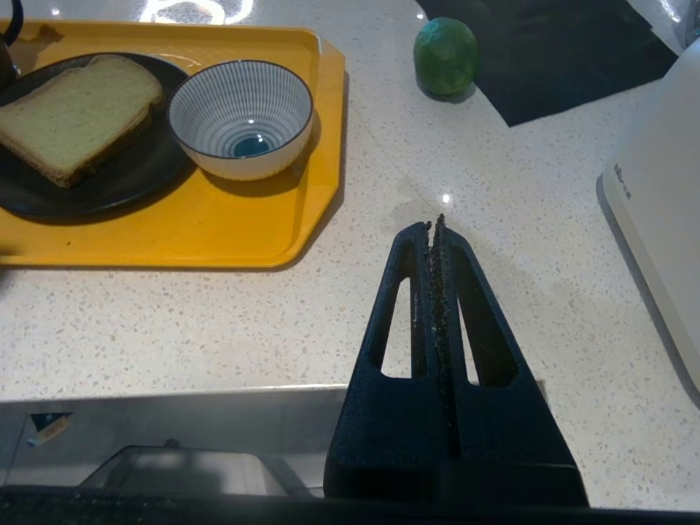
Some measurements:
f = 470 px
- distance between point column 370, row 218 and point column 374, row 161 (cm): 6
- point column 316, row 232 camera distance (cm): 40
- point column 671, row 444 z-depth (cm): 31
- point column 636, row 427 camera depth (cm): 31
- point column 164, row 199 or point column 646, row 262 in front: point column 646, row 262
